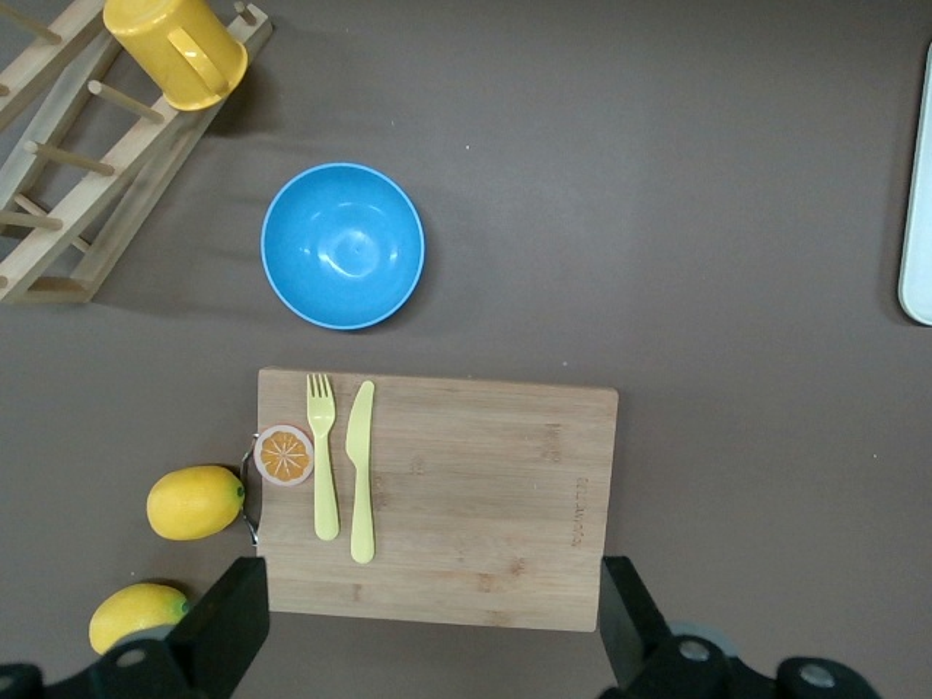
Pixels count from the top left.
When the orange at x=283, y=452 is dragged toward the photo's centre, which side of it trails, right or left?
left
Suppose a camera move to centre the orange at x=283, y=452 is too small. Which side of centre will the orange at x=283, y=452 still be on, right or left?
left
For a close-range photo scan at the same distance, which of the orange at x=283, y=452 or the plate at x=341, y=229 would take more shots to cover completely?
the plate
